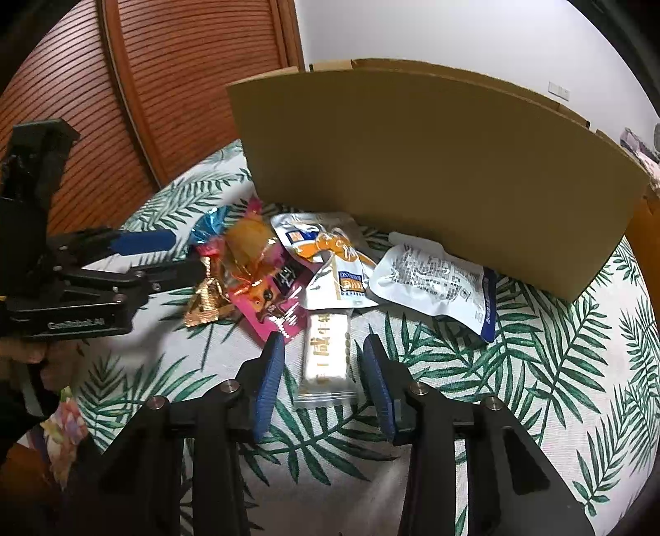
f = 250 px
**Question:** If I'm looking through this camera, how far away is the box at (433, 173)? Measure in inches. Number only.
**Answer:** 5.2

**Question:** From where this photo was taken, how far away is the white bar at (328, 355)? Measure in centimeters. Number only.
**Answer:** 12.2

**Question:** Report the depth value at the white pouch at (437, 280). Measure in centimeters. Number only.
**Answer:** 13.9

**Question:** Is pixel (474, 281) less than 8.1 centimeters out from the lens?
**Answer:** no

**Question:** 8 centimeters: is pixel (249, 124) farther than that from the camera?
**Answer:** yes

